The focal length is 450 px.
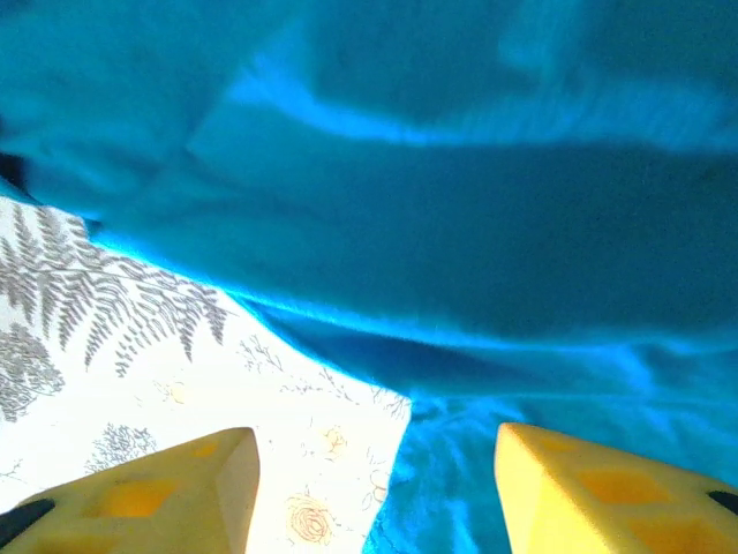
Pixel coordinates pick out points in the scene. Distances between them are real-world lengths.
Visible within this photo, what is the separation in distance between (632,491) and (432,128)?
11.0cm

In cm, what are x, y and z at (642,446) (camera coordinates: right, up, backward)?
(8.2, -5.1, -13.5)

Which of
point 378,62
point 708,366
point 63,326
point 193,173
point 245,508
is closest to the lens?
point 245,508

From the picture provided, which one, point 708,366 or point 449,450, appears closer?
point 708,366

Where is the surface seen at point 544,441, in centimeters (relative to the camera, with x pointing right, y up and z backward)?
(3.1, -3.0, -8.0)

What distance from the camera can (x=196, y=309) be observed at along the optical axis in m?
0.191

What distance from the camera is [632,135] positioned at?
4.87 inches

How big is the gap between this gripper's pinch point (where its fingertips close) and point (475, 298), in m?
0.065

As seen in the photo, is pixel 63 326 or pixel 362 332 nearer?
pixel 362 332

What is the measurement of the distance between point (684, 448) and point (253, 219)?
0.522 ft

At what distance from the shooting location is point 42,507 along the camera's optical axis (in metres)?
0.062

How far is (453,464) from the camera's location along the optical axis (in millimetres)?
150

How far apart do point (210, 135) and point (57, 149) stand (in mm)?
66

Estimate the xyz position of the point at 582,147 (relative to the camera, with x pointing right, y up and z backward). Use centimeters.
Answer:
(6.0, 3.7, -12.8)

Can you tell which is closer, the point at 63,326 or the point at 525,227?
the point at 525,227

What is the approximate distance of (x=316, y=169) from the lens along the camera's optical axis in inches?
6.21

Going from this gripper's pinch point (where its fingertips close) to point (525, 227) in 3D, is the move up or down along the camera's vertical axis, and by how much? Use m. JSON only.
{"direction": "up", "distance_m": 0.050}

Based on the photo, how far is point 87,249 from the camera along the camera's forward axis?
209 millimetres

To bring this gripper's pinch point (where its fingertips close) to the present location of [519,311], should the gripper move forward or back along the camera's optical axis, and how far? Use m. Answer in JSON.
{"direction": "forward", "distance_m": 0.045}

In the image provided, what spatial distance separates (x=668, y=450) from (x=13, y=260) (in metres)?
0.296

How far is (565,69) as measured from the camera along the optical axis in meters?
0.127

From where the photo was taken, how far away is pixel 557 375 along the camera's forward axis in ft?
0.456

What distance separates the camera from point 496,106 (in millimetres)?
135

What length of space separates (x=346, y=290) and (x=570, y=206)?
0.077 metres

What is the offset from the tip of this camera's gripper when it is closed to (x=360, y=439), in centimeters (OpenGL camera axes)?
(-0.6, -2.6, -7.8)

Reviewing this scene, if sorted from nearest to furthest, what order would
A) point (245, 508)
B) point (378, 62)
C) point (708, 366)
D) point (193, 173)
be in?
point (245, 508)
point (708, 366)
point (378, 62)
point (193, 173)

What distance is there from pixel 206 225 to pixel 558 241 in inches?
4.96
